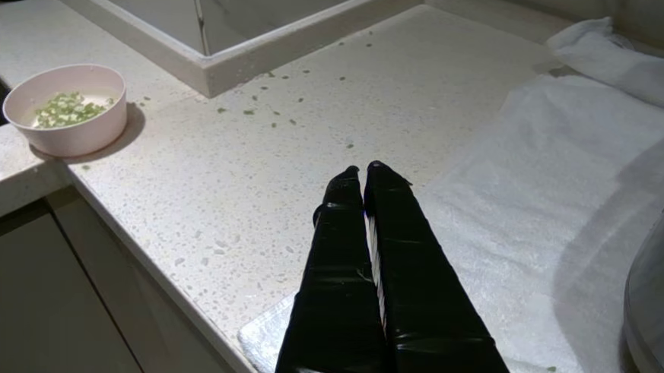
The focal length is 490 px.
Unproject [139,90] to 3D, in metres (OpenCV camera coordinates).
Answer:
(-0.235, -0.117, 0.607)

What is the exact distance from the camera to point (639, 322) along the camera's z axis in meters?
0.289

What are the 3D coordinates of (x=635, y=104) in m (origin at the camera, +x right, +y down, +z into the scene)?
(0.324, -0.087, 0.534)

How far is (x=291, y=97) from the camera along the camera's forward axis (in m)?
0.589

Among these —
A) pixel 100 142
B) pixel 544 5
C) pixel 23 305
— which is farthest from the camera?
pixel 544 5

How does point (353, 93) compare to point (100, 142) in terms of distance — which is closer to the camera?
point (100, 142)

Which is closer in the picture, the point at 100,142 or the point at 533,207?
the point at 533,207

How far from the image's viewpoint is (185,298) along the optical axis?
1.249 ft

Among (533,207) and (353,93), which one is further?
(353,93)

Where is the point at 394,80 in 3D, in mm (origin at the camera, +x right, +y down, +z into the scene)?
(76, -130, 616)

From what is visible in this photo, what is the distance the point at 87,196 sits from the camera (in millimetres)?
499

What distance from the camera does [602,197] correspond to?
0.444 meters

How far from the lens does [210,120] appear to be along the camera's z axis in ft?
1.828

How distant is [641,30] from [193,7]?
530mm

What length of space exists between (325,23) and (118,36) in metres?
0.294

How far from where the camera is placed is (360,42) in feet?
2.276

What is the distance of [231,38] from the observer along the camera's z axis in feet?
1.940

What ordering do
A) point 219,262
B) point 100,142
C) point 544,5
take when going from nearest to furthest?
point 219,262 < point 100,142 < point 544,5

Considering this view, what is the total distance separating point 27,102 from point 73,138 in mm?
90

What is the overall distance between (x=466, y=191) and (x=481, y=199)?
0.053 ft

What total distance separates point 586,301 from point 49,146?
499mm

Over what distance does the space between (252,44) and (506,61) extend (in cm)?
32.4

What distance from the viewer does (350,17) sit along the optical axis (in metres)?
0.701
